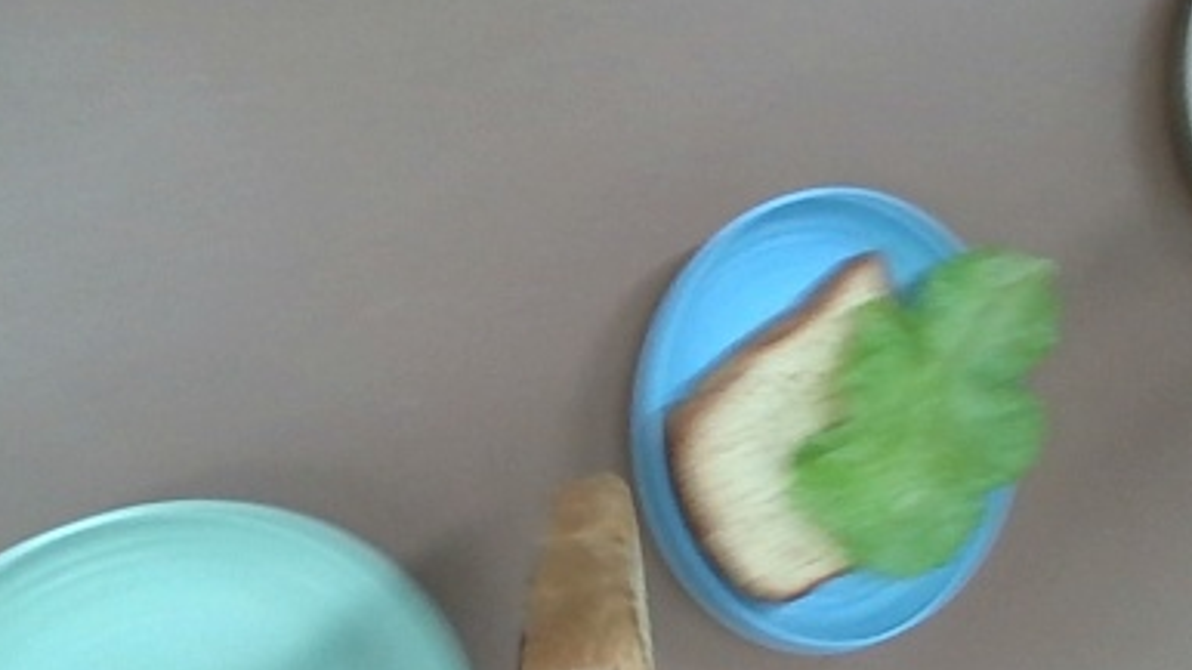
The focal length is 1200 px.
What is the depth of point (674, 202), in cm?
49.9
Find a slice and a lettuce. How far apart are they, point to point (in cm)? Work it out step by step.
Slice: pixel (736, 433), depth ≈ 49.8 cm
Lettuce: pixel (940, 424), depth ≈ 52.4 cm
Gap in the image plane ≈ 9.1 cm
Depth gap = 52.4 − 49.8 = 2.6 cm
Straight-line distance = √(gap in the image plane² + depth gap²) = √(9.1² + 2.6²) = 9.5 cm
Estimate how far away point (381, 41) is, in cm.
43.5
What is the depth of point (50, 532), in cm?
37.4
